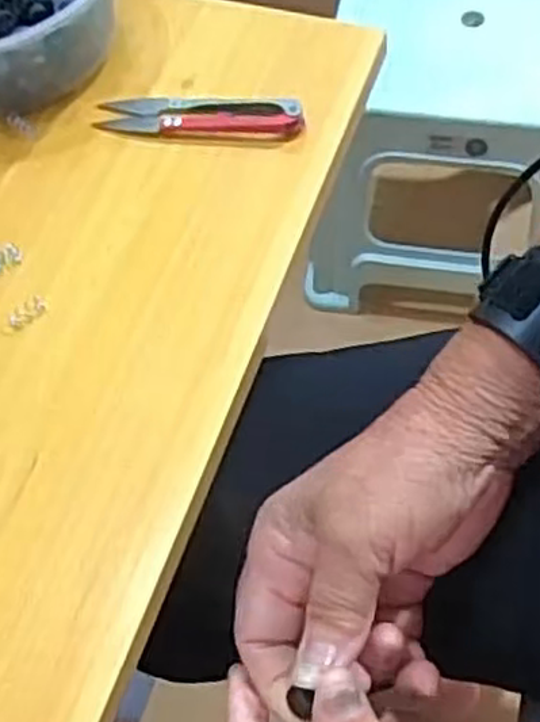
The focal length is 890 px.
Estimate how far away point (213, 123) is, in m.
0.426
